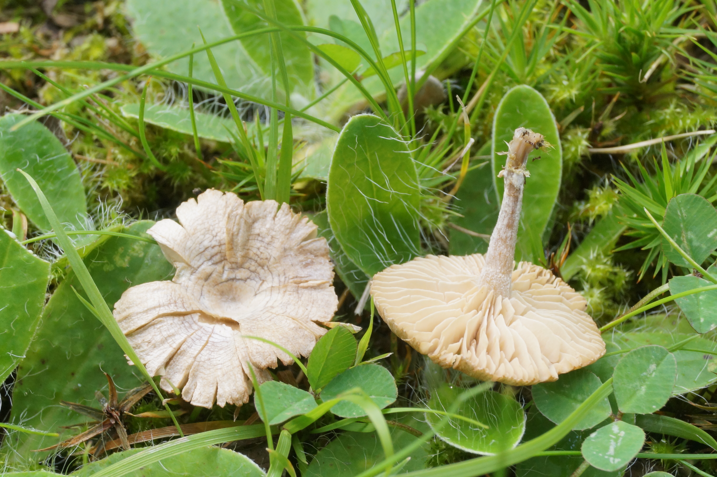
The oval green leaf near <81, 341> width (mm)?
16 millimetres
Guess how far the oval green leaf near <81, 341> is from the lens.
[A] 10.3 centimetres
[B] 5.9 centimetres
[A]
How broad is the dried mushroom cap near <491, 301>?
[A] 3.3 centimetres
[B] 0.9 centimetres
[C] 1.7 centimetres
[A]
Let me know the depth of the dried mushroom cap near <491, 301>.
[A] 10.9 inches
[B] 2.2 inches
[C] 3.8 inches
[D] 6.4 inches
[C]
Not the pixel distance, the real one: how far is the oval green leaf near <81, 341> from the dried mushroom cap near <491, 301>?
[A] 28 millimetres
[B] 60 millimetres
[B]
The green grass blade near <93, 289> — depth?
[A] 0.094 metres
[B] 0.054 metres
[A]
